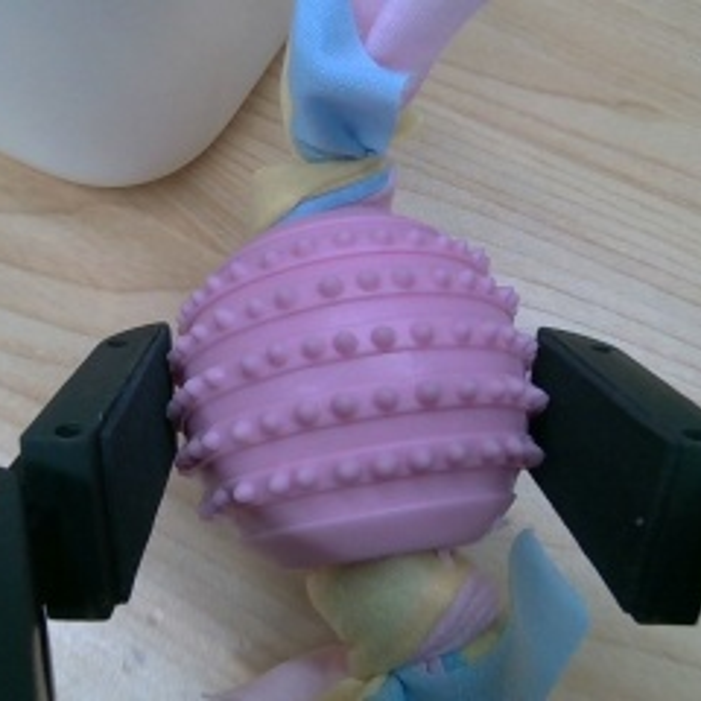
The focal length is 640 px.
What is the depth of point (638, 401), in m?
0.078
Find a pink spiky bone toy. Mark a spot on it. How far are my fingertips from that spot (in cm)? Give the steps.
Where the fingertips would meet: pixel (350, 387), depth ≈ 11.2 cm
Pink spiky bone toy: pixel (357, 398), depth ≈ 7.6 cm
Forward = object depth - fingertip depth = 7.6 - 11.2 = -3.6 cm
Right of the fingertips ≈ -0.2 cm
Down from the fingertips ≈ -0.1 cm
Straight-line distance = √(forward² + right² + down²) = √((-3.6)² + (-0.2)² + (-0.1)²) = 3.6 cm
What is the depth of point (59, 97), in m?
0.122
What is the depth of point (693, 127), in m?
0.167
